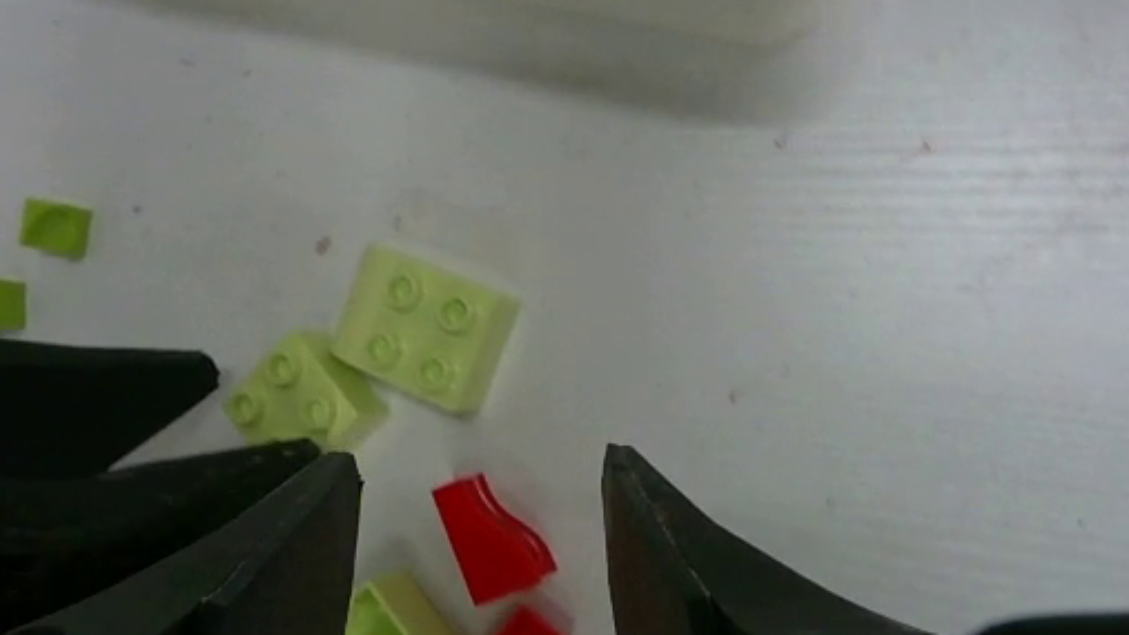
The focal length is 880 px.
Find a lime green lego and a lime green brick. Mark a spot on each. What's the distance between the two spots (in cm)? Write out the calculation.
Lime green lego: pixel (428, 330), depth ≈ 22.5 cm
Lime green brick: pixel (52, 226), depth ≈ 28.1 cm
Difference across the image ≈ 13.1 cm
Depth difference = 28.1 - 22.5 = 5.6 cm
Total distance = √(difference across the image² + depth difference²) = √(13.1² + 5.6²) = 14.2 cm
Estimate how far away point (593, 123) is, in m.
0.232
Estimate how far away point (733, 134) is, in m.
0.220
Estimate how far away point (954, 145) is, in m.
0.204
